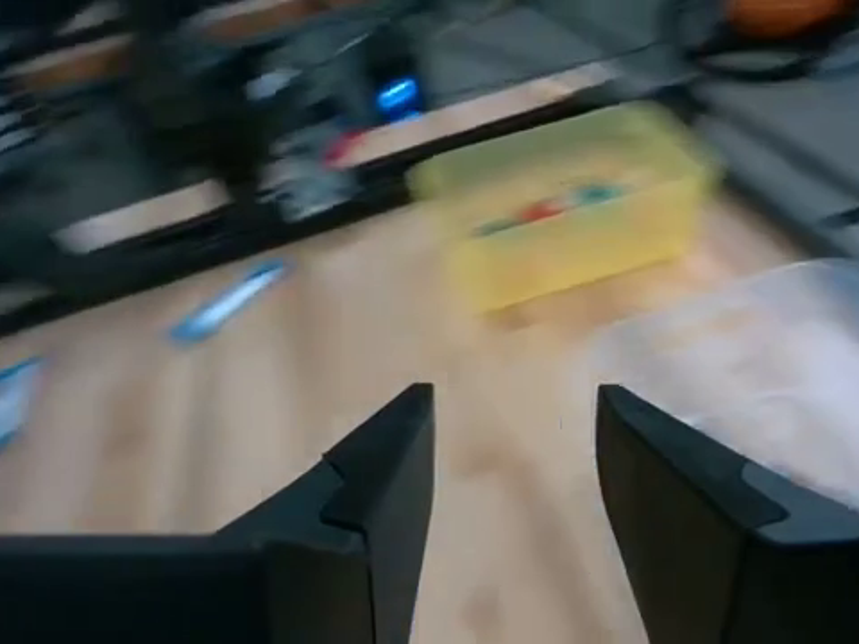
Q: what in-plane offset gets the end effector aligned with the yellow basket near (612, 169) in the wrist cam view
A. right: 10.7cm and up: 0.0cm
B. left: 10.7cm and up: 0.0cm
A: A. right: 10.7cm and up: 0.0cm
Q: What's the range from the camera to the yellow basket near (612, 169)?
A. 91.4cm
B. 26.7cm
C. 49.4cm
A: C. 49.4cm
